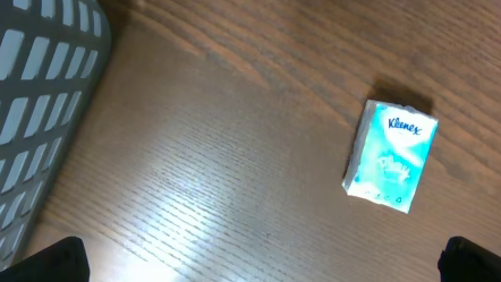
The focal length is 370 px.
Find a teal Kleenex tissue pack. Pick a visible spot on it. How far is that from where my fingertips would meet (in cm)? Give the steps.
Where the fingertips would meet: pixel (257, 259), depth ≈ 9.5 cm
Teal Kleenex tissue pack: pixel (397, 129), depth ≈ 27.2 cm
Ahead = object depth - fingertip depth = 27.2 - 9.5 = 17.7 cm
Right of the fingertips ≈ 10.2 cm
Down from the fingertips ≈ -3.3 cm
Total distance = sqrt(ahead^2 + right^2 + down^2) = sqrt(17.7^2 + 10.2^2 + (-3.3)^2) = 20.7 cm
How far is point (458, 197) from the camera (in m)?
0.30
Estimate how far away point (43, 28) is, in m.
0.18
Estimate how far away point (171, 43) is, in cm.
30.1
